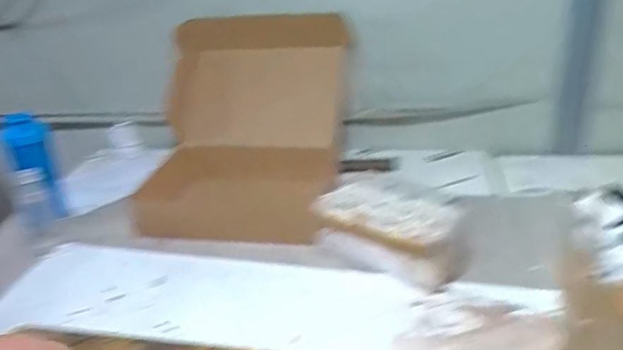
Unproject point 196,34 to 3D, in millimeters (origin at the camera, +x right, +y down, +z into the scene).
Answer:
(-279, -339, 1327)

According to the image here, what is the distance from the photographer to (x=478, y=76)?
133.5 centimetres

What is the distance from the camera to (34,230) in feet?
3.363

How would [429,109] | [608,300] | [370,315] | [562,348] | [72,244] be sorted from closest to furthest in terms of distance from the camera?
1. [608,300]
2. [562,348]
3. [370,315]
4. [72,244]
5. [429,109]

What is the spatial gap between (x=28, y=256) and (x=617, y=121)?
4.198 ft

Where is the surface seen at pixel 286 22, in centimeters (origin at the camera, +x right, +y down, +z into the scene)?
(-6.0, -35.9, 130.5)

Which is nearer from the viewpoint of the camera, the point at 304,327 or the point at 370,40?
the point at 304,327

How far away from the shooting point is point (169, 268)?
36.95 inches

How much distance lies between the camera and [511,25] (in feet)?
4.216

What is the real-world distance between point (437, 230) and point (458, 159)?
0.585m

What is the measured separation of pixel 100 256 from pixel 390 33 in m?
0.814

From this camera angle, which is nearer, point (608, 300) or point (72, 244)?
point (608, 300)

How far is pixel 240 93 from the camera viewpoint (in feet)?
4.714

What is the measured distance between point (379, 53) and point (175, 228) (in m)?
0.633

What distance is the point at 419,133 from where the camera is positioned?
4.548ft

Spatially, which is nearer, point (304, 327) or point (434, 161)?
point (304, 327)

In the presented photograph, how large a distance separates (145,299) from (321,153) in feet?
1.867

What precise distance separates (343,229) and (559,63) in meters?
0.703

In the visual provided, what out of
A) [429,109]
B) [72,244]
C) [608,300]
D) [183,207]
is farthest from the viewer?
[429,109]

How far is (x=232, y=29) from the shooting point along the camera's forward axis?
51.88 inches

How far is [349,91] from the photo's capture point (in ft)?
4.475

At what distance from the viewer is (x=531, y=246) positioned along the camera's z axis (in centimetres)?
93.7

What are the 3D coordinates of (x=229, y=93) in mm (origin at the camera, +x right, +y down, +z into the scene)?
(-216, -213, 1438)
